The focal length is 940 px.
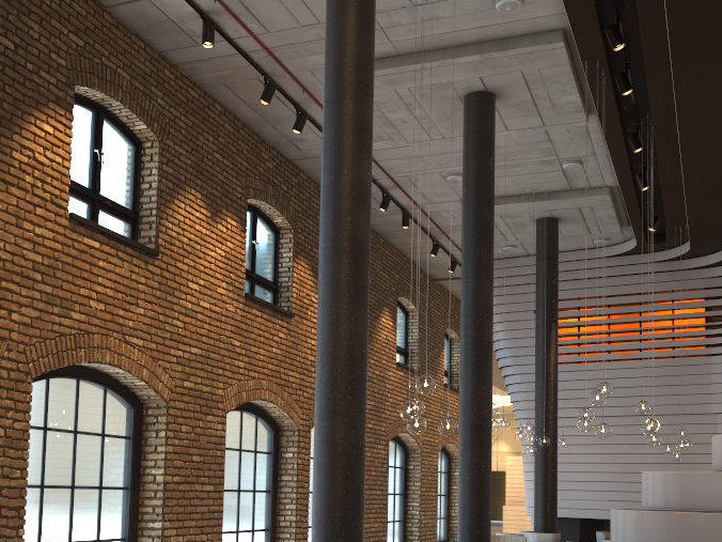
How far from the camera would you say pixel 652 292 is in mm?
18484

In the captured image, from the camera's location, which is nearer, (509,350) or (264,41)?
(264,41)

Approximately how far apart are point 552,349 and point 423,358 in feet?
16.7

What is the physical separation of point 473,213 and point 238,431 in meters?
4.46

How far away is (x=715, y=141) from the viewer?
1243cm

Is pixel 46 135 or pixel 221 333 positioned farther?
pixel 221 333

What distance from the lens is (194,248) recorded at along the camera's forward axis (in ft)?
37.3

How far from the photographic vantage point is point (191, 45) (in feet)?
35.3

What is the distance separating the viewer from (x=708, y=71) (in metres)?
10.5

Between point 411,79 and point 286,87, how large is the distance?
61.8 inches

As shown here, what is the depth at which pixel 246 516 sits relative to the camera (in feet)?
42.4

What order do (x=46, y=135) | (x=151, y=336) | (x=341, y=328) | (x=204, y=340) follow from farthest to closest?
(x=204, y=340), (x=151, y=336), (x=46, y=135), (x=341, y=328)

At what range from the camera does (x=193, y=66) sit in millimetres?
11267

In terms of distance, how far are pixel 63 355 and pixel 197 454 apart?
280 centimetres

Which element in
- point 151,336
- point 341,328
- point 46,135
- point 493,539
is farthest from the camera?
point 493,539

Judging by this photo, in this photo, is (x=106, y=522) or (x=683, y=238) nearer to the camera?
(x=106, y=522)

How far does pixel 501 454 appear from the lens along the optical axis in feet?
130

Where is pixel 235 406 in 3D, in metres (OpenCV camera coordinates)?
(-1.63, 1.75, 12.07)

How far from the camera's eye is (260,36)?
34.6 ft

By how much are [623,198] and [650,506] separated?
11430 mm

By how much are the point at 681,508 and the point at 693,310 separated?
16.1m

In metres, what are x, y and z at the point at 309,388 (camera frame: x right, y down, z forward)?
(-0.80, 1.81, 14.46)

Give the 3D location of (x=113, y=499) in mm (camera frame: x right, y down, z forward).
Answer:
(-2703, 2482, 9938)
